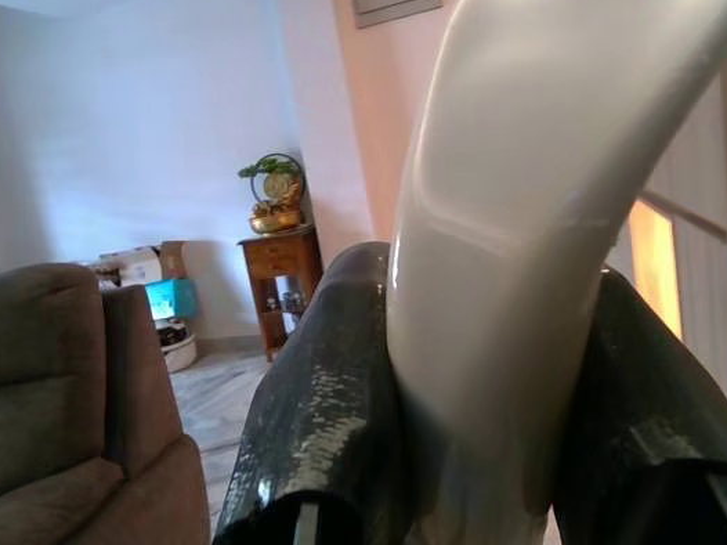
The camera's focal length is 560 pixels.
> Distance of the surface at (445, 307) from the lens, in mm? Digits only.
58
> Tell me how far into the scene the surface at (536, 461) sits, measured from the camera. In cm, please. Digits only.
6.4
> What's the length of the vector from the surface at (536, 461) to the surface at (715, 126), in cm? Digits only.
112.5
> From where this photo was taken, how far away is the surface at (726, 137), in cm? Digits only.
83.5
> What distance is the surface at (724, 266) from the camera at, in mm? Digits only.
949
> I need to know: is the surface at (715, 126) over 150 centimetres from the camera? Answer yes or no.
no
